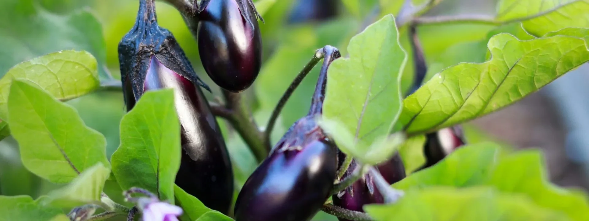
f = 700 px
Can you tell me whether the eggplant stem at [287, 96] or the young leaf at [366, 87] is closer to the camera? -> the young leaf
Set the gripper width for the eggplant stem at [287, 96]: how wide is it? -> 5 mm
